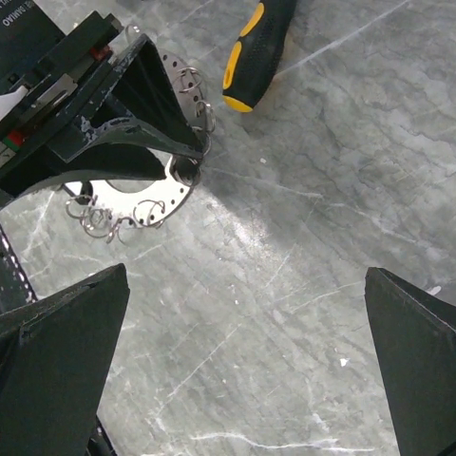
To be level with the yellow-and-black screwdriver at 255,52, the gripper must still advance 15.0 centimetres.
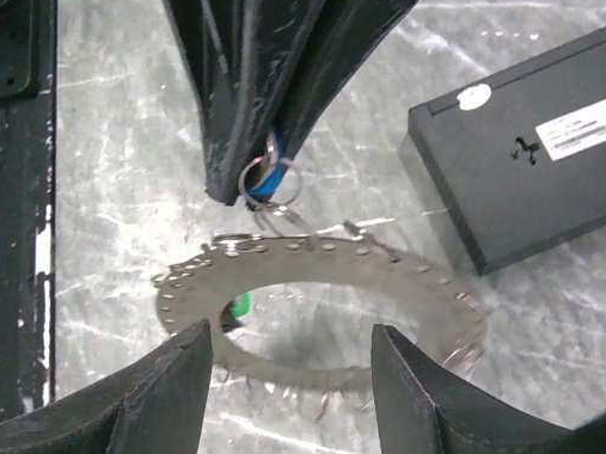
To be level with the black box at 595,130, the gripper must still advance 15.0 centimetres.
